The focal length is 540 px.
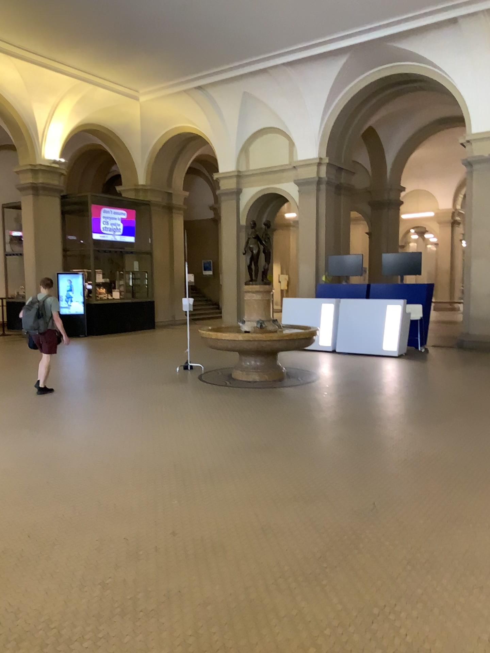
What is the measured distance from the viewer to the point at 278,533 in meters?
3.36

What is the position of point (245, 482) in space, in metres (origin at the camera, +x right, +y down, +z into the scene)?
(0.01, 1.25, 4.17)

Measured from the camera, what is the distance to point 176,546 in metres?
3.20

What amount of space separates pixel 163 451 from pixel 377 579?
96.7 inches

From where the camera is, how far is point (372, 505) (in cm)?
374

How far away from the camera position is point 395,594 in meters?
2.70

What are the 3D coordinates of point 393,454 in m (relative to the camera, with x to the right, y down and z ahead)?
(1.29, 1.17, 4.70)

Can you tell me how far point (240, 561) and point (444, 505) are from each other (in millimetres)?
1555

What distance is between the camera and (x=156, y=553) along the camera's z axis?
123 inches

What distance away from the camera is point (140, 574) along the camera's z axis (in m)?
2.90

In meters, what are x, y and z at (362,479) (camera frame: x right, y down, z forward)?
(0.92, 1.24, 4.19)

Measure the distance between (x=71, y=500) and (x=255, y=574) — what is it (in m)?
1.60

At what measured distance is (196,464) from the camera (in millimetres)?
4543

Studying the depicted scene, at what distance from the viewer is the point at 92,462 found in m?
4.59

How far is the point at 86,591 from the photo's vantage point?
9.00ft
